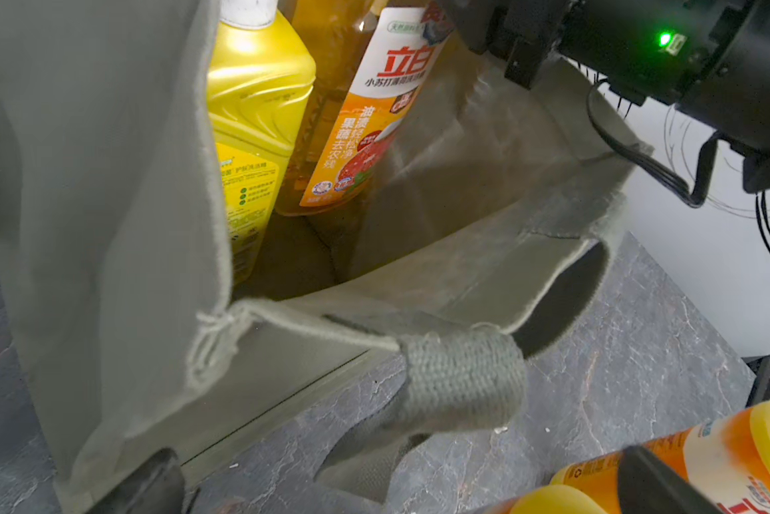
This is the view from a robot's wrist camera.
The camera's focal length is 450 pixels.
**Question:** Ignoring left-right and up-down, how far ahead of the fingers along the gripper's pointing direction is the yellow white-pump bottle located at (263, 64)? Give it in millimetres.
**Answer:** 153 mm in the pointing direction.

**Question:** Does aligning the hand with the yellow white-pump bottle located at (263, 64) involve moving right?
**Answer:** no

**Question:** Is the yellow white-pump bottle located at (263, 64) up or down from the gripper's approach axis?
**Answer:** Shift up.

